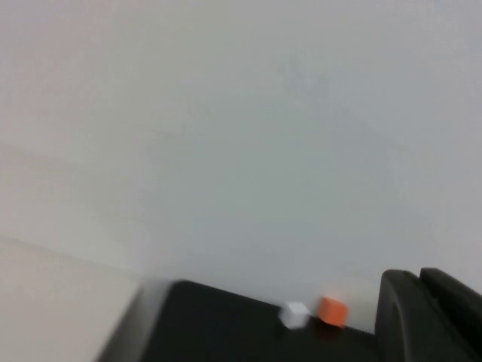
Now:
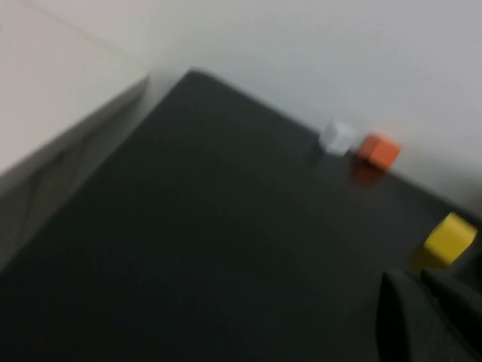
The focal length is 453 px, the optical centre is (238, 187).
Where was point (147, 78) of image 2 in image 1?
[141, 287]
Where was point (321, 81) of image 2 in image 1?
[272, 271]
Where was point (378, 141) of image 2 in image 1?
[328, 305]
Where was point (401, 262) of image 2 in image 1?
out of view
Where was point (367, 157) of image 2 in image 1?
[324, 320]
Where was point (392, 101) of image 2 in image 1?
[330, 275]
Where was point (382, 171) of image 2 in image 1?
[339, 327]
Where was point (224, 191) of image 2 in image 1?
out of view
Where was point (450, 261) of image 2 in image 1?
out of view
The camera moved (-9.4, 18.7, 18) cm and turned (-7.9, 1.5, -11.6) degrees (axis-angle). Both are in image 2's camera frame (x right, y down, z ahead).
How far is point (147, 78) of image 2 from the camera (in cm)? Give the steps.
In image 1: (141, 287)
Lens distortion: small
Without the rotation = (141, 287) rotated by (7.9, -1.5, 11.6) degrees = (119, 202)
Parallax in y = 202 - 78 = 124 px
Pixels from centre = 202 - 187 = 15 px
Depth = (focal length * move down - pixels from centre * move ahead) / parallax = (453 * 18.7 - 15 * 18) / 124 = (8471.1 - 270) / 124 = 8201.1 / 124 = 66.1 cm
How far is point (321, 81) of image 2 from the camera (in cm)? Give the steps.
In image 1: (272, 271)
Lens distortion: small
Without the rotation = (272, 271) rotated by (7.9, -1.5, 11.6) degrees = (249, 212)
Parallax in y = 212 - 81 = 131 px
Pixels from centre = 212 - 187 = 25 px
Depth = (focal length * move down - pixels from centre * move ahead) / parallax = (453 * 18.7 - 25 * 18) / 131 = (8471.1 - 450) / 131 = 8021.1 / 131 = 61.2 cm
